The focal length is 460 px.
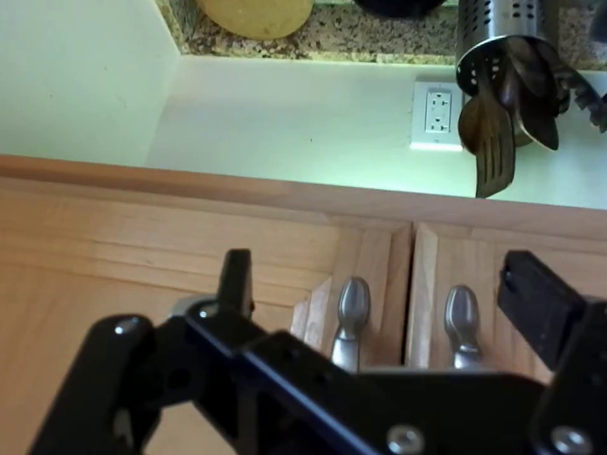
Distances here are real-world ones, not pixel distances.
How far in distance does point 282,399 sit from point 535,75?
0.547 metres

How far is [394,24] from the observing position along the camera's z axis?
0.714 m

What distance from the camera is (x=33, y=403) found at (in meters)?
0.255

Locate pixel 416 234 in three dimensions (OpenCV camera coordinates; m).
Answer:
(0.061, 0.004, 0.255)

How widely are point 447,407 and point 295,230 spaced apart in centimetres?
18.2

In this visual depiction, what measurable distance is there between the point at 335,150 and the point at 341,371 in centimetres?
59.4

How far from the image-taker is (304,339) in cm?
24.1

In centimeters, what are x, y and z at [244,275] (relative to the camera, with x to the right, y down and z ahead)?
(-1.7, 1.4, 13.6)

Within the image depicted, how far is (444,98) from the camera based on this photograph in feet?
2.200

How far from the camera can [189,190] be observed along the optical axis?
0.992 ft

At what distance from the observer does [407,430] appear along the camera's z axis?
0.232 ft

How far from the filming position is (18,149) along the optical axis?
0.450m

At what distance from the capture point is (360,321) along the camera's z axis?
0.224 meters

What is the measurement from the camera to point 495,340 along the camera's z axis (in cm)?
22.1

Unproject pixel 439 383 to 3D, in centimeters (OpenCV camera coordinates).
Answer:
(2.7, 3.1, 9.4)

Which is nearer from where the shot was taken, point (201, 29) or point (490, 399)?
point (490, 399)

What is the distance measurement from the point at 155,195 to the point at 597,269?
0.249 metres

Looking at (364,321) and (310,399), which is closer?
(310,399)

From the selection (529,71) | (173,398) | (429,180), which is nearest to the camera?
(173,398)

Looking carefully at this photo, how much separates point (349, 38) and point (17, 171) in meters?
0.537

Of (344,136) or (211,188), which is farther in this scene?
(344,136)

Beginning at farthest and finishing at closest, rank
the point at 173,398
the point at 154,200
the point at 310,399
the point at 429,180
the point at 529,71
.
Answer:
the point at 429,180 > the point at 529,71 > the point at 154,200 > the point at 173,398 > the point at 310,399

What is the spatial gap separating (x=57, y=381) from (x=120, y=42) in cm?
47.4
